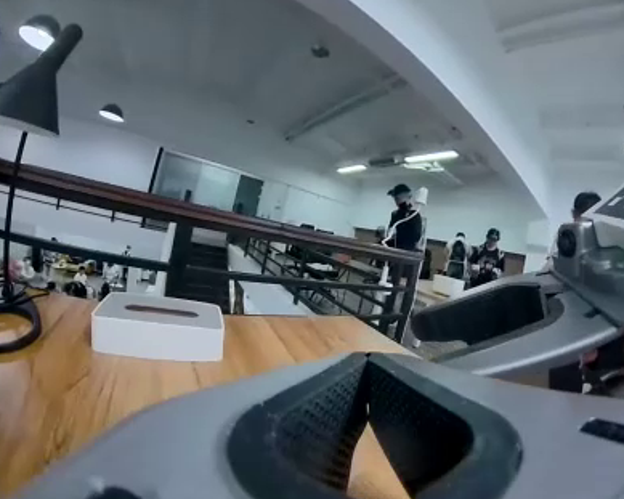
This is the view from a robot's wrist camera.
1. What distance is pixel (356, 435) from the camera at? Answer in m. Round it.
Roughly 0.1 m
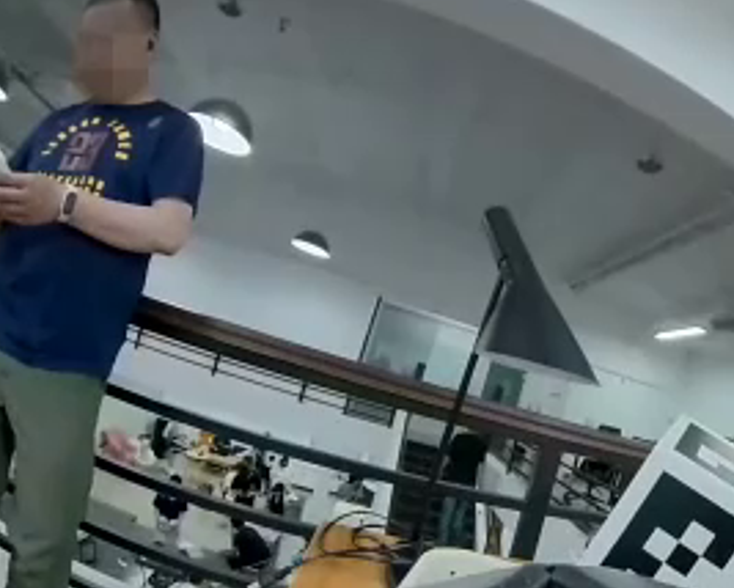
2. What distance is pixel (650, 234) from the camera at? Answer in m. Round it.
Roughly 3.8 m
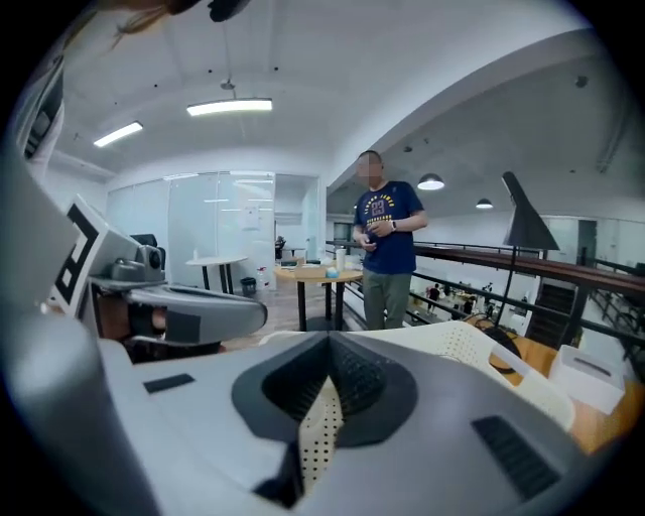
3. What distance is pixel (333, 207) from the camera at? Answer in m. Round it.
Roughly 5.5 m
